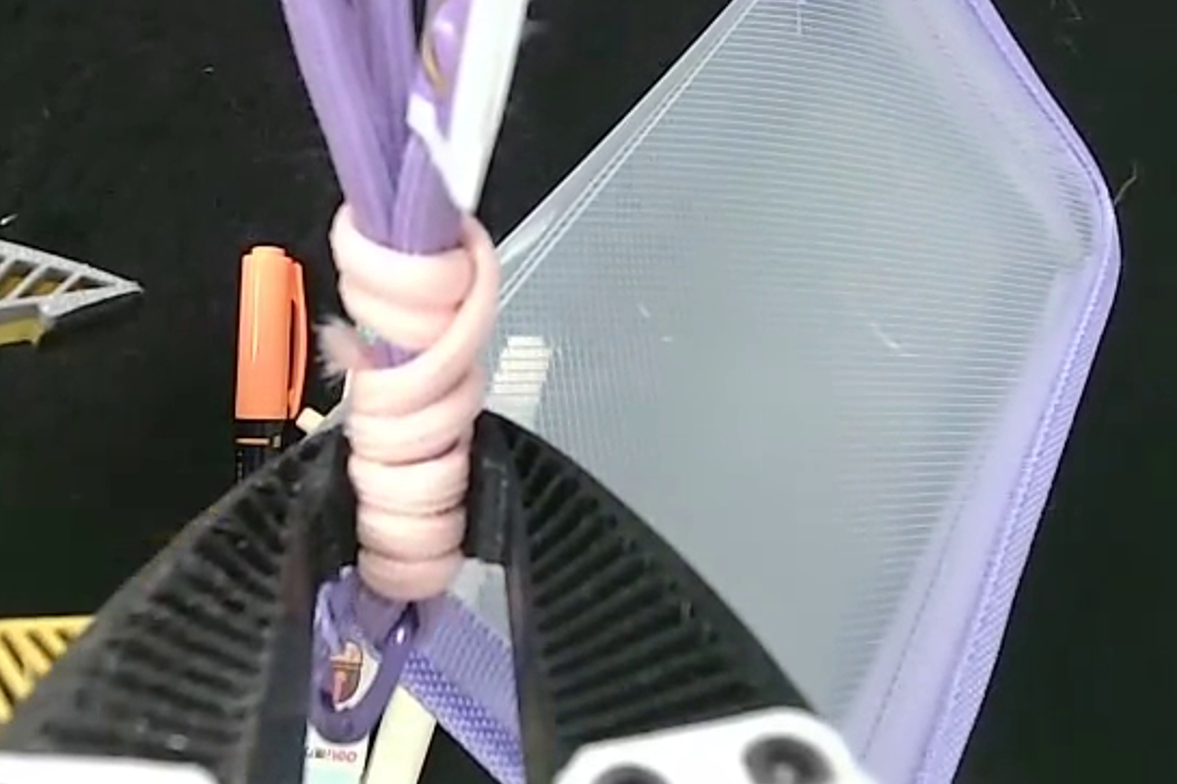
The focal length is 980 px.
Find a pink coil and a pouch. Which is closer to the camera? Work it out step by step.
Pink coil: pixel (411, 335), depth ~ 7.9 cm
Pouch: pixel (810, 312), depth ~ 20.2 cm
Depths: 7.9 < 20.2
Closer: pink coil
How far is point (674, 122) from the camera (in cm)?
22.9
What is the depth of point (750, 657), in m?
0.068
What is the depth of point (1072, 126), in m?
0.262
